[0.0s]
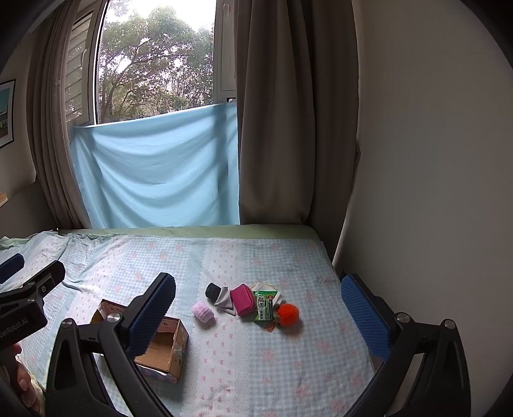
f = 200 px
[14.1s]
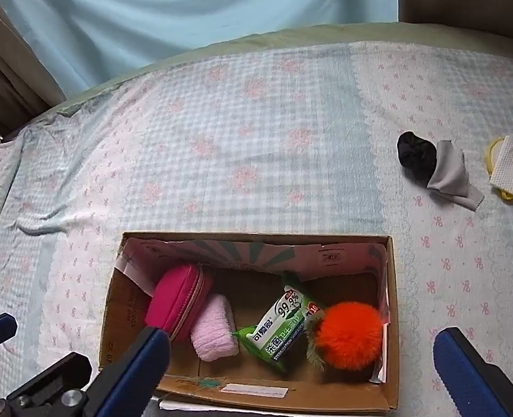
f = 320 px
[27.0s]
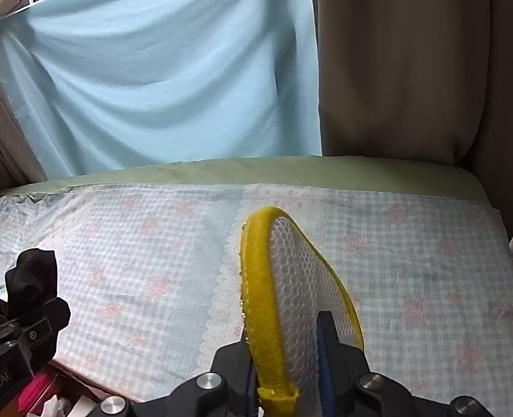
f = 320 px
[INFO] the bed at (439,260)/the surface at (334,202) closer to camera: The bed at (439,260)
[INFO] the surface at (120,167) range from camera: 121.5 centimeters
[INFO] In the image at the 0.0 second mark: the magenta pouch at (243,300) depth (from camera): 60.9 centimeters
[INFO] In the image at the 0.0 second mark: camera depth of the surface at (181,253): 85.1 centimeters
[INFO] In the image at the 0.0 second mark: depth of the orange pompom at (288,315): 54.0 centimeters
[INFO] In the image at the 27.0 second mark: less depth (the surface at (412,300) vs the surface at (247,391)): The surface at (247,391)
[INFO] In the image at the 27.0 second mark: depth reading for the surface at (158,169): 84.7 centimeters
